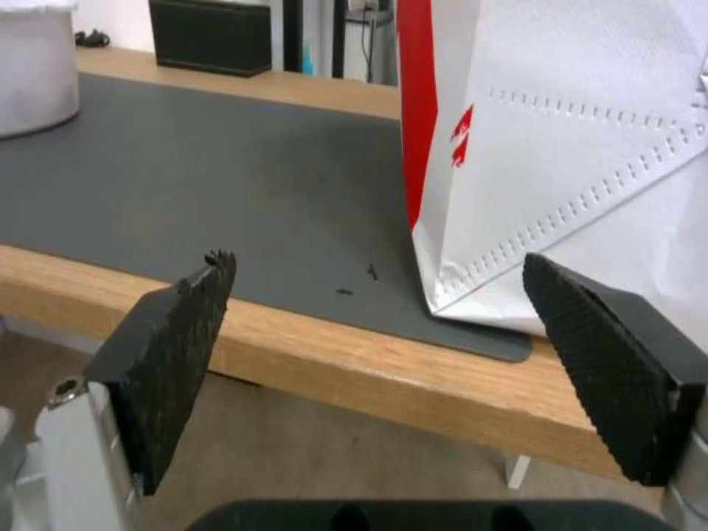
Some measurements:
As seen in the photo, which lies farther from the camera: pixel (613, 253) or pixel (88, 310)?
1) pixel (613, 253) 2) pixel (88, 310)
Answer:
2) pixel (88, 310)
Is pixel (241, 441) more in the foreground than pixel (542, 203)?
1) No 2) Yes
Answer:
1) No
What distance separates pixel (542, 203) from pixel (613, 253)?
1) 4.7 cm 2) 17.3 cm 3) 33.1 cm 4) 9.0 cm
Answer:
1) 4.7 cm
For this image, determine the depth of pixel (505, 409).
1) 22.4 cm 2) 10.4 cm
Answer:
1) 22.4 cm
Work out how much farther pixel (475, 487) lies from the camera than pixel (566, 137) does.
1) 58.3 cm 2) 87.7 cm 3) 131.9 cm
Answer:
2) 87.7 cm
